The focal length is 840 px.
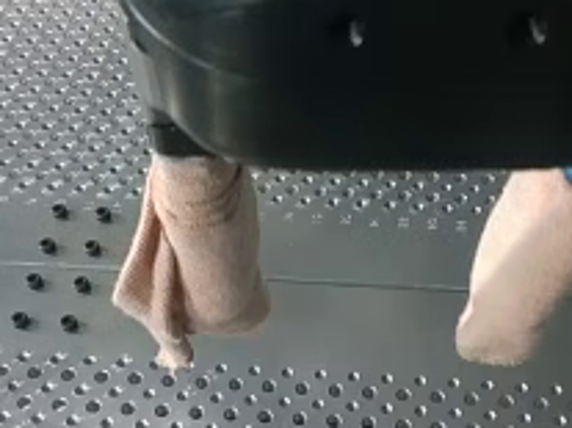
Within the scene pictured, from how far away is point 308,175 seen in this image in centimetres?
60.2

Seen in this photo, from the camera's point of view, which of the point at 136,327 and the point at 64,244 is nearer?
the point at 136,327

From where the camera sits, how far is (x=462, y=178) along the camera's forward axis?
58.6 centimetres

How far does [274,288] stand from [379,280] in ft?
0.220

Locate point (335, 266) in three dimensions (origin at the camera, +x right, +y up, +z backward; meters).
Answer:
(0.032, -0.034, -0.540)

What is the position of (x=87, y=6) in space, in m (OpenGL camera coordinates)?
(-0.172, 0.179, -0.747)

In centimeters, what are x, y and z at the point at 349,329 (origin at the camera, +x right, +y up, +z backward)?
(3.9, -7.1, -51.1)

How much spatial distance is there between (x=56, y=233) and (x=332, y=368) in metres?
0.212

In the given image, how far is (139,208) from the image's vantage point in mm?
587

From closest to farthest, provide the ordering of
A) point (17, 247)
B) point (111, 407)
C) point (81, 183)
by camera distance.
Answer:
point (111, 407)
point (17, 247)
point (81, 183)

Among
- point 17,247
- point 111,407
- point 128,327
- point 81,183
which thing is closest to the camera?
point 111,407

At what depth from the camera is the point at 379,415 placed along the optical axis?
47.4 centimetres

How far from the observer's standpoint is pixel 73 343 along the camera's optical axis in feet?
1.691

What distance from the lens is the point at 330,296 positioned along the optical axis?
52.6 centimetres

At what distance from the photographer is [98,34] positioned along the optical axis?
2.364 ft

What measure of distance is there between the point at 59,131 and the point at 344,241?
23.9cm

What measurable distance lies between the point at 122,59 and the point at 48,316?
0.254m

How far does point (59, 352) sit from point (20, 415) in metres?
0.045

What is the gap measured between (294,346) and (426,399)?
8.5 cm

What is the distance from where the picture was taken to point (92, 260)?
1.824 ft

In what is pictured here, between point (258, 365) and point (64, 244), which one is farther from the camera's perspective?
point (64, 244)

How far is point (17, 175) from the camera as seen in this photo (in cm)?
61.0
